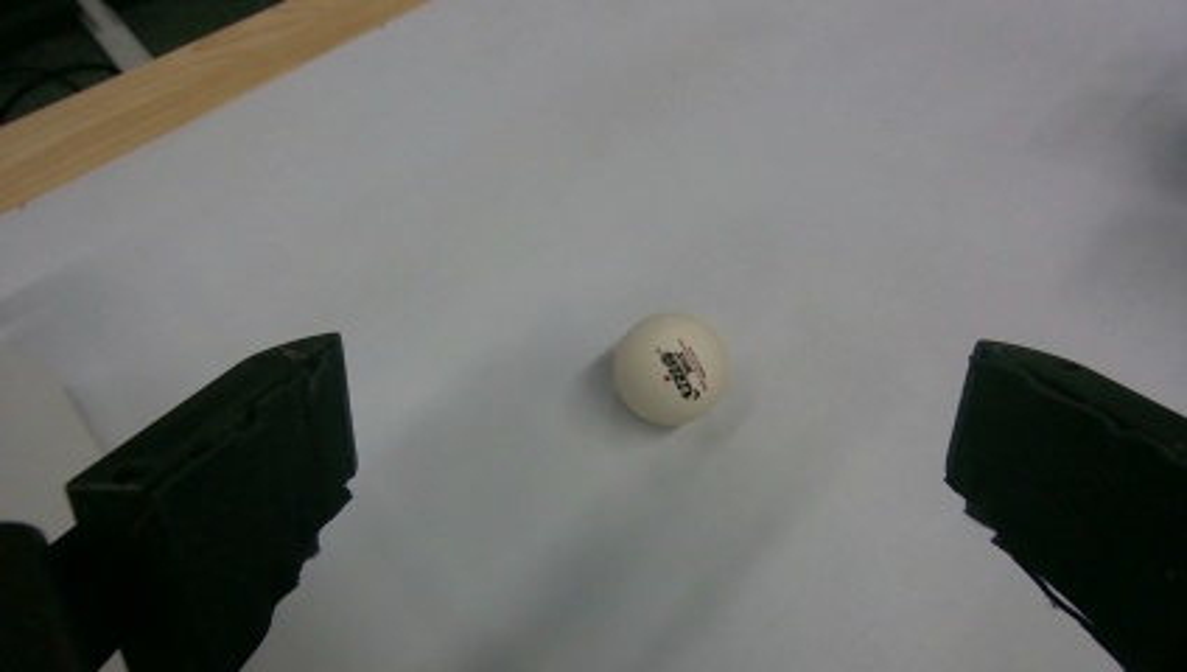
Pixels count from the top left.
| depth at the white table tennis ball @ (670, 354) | 19.9 centimetres |
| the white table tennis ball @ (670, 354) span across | 3.8 centimetres |
